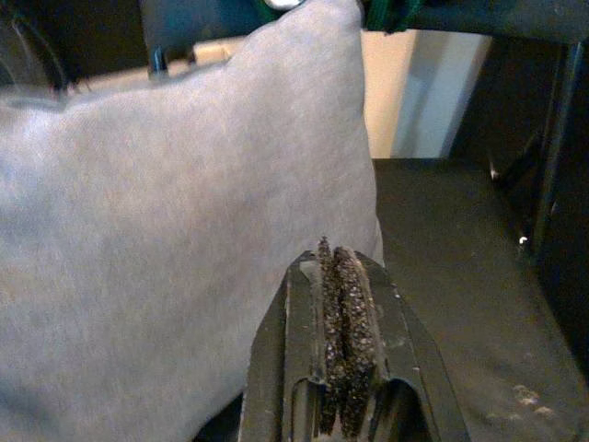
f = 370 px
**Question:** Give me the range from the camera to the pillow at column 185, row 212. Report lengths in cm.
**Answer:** It's 19.0 centimeters away.

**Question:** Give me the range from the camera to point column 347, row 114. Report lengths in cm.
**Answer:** It's 24.8 centimeters away.

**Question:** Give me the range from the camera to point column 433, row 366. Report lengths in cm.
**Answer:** It's 7.1 centimeters away.

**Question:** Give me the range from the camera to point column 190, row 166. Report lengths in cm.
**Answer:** It's 19.1 centimeters away.

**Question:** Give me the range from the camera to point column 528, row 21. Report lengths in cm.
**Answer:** It's 33.6 centimeters away.

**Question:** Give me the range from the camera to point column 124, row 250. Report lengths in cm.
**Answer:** It's 17.4 centimeters away.

